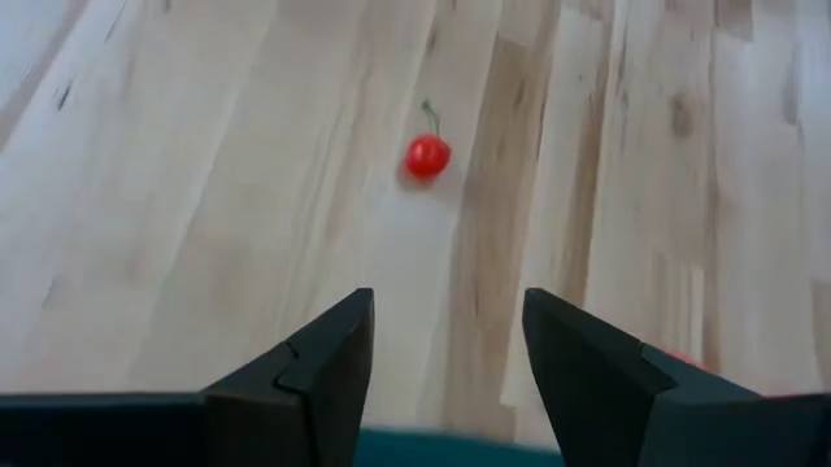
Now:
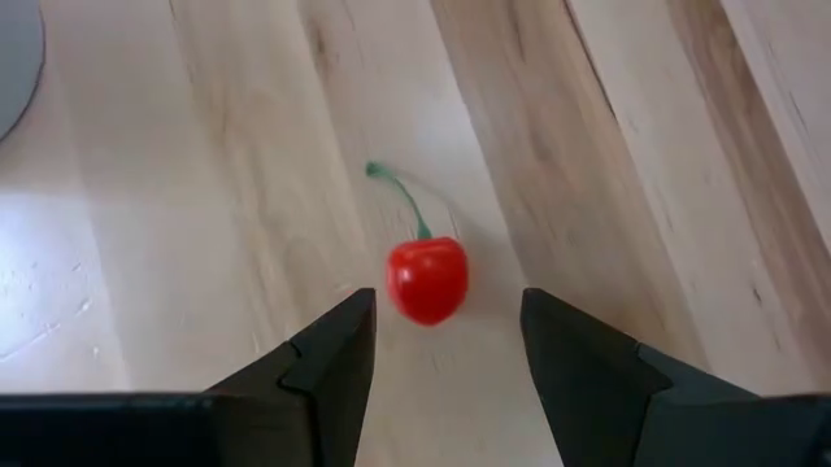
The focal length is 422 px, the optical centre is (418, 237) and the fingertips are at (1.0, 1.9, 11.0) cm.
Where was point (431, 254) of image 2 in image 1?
[436, 145]
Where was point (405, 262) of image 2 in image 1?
[422, 143]
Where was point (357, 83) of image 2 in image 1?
[441, 66]
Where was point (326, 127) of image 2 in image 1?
[416, 73]
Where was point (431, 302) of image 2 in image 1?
[423, 166]
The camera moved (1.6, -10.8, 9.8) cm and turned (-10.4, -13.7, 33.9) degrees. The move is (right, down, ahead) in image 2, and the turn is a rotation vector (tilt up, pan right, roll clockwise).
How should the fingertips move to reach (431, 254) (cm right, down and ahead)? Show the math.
Match in image 1: (436, 145)
Lens distortion: small
Corrected for the turn = (436, 145) rotated by (10.4, 13.7, -33.9) degrees = (455, 37)
Disparity in y = 37 - 254 = -217 px
Pixels from centre = 37 - 237 = -200 px
Depth = (focal length * move down - pixels from centre * move ahead) / disparity = (422 * (-10.8) - (-200) * 9.8) / (-217) = (-4557.6 - (-1960)) / (-217) = -2597.6 / (-217) = 12.0 cm
Right of the camera = (x - centre x) * depth / focal length = (431 - 418) * 12.0 / 422 = 0.4 cm
Down from the camera = (y - centre y) * depth / focal length = (254 - 237) * 12.0 / 422 = 0.5 cm
Offset = (right, down, depth) - fingertips = (0.4, 0.5, 12.0) - (1.0, 1.9, 11.0) = (-0.6, -1.4, 1.0) cm
Would the fingertips close on that exact spot? maybe
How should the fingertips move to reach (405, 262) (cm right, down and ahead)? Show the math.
Match in image 1: (422, 143)
Lens distortion: small
Corrected for the turn = (422, 143) rotated by (10.4, 13.7, -33.9) degrees = (441, 45)
Disparity in y = 45 - 262 = -217 px
Pixels from centre = 45 - 237 = -192 px
Depth = (focal length * move down - pixels from centre * move ahead) / disparity = (422 * (-10.8) - (-192) * 9.8) / (-217) = (-4557.6 - (-1881.6)) / (-217) = -2676 / (-217) = 12.3 cm
Right of the camera = (x - centre x) * depth / focal length = (405 - 418) * 12.3 / 422 = -0.4 cm
Down from the camera = (y - centre y) * depth / focal length = (262 - 237) * 12.3 / 422 = 0.7 cm
Offset = (right, down, depth) - fingertips = (-0.4, 0.7, 12.3) - (1.0, 1.9, 11.0) = (-1.4, -1.2, 1.3) cm
Would the fingertips close on that exact spot? no
